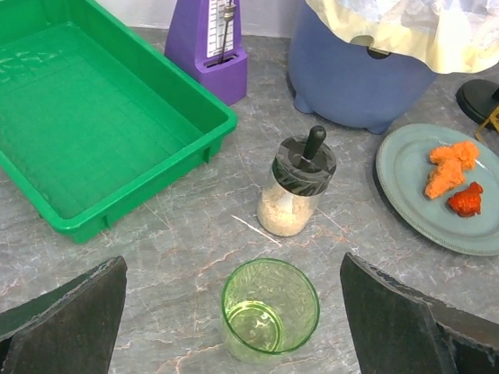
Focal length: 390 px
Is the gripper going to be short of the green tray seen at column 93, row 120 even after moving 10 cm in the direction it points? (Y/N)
Y

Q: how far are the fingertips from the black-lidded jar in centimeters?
24.2

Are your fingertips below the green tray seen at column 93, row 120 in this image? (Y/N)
Y

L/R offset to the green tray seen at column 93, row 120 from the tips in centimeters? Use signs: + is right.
-18.8

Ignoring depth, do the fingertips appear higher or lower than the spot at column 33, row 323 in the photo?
higher

